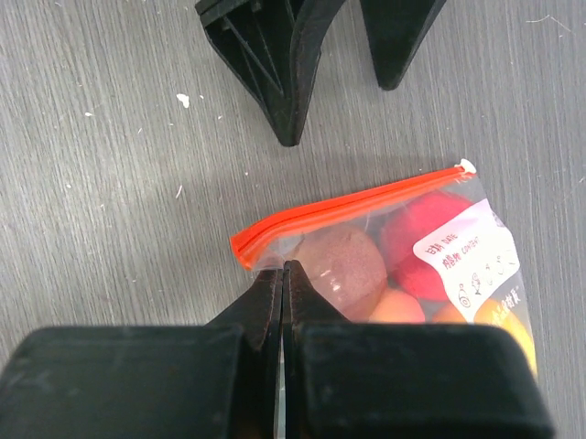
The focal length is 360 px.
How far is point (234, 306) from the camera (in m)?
0.093
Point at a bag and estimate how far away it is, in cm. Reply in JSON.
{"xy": [450, 251], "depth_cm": 19.8}
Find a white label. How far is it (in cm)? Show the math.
Location: (471, 251)
Edge pixels: (448, 223), (497, 288)
Size in the image = sqrt((497 - 448)^2 + (288 - 223)^2) = 81 px
Real size ≈ 4.5 cm
Distance = focal length * real size / size in the image = 360 * 4.5 / 81 = 20.0 cm
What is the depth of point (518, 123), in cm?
33.9
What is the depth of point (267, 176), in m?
0.275
